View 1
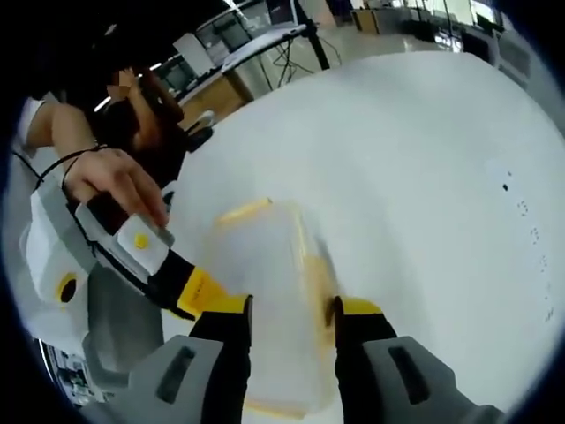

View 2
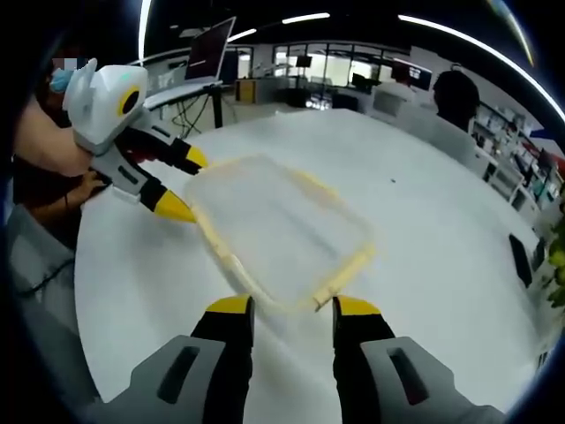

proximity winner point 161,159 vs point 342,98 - Point 161,159
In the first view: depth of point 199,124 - 85 centimeters
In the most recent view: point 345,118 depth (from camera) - 70 centimeters
